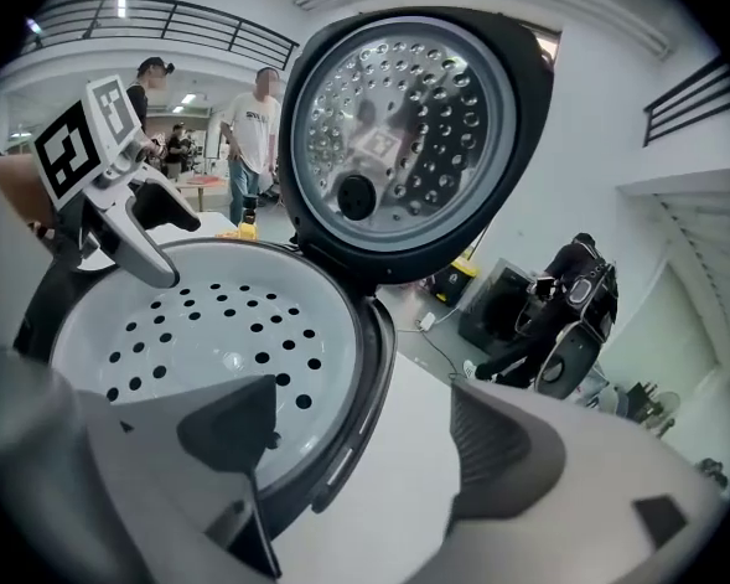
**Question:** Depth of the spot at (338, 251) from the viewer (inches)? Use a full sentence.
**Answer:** The camera's distance to the spot at (338, 251) comes out to 7.7 inches.

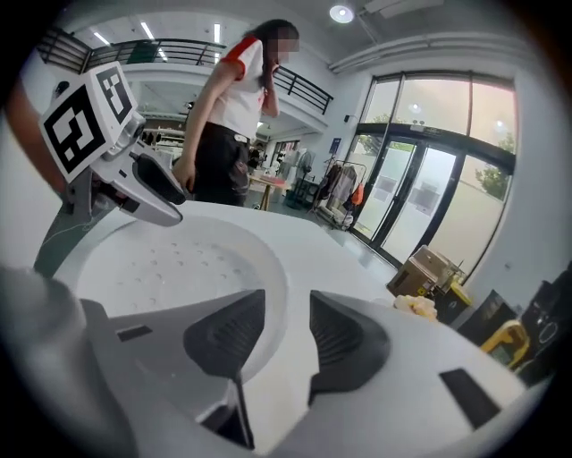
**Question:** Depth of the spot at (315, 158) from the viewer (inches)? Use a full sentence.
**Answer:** The camera's distance to the spot at (315, 158) comes out to 152.4 inches.

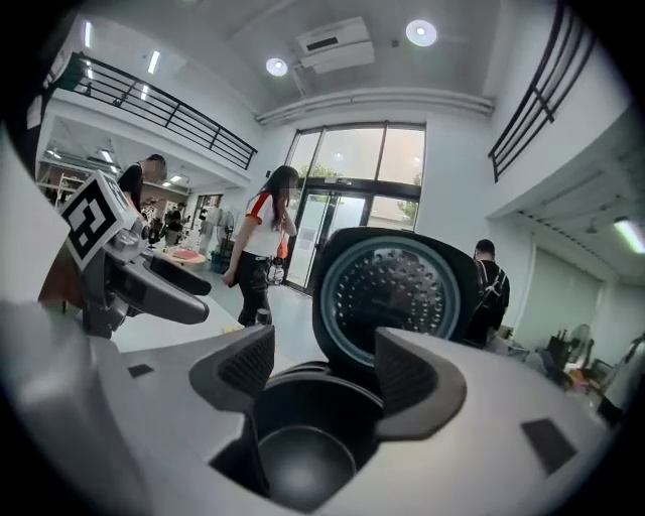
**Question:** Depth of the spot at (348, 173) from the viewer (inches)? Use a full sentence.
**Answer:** The camera's distance to the spot at (348, 173) comes out to 122.8 inches.

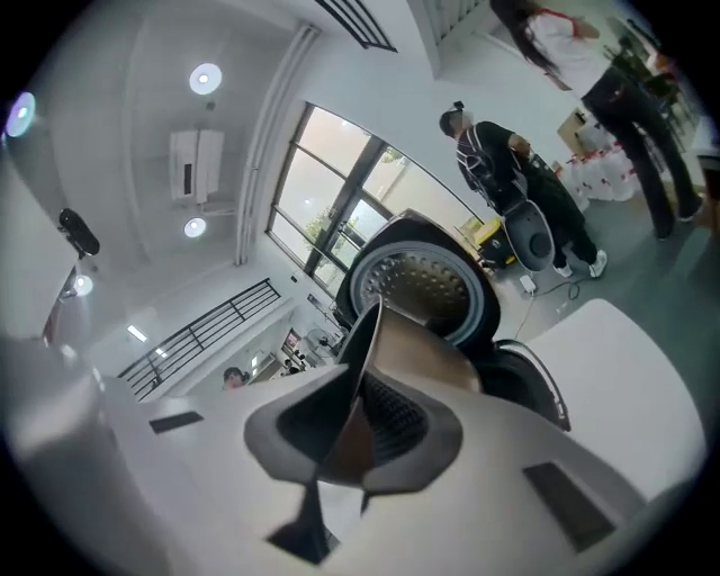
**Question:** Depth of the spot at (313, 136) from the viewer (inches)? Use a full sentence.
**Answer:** The camera's distance to the spot at (313, 136) comes out to 103.9 inches.

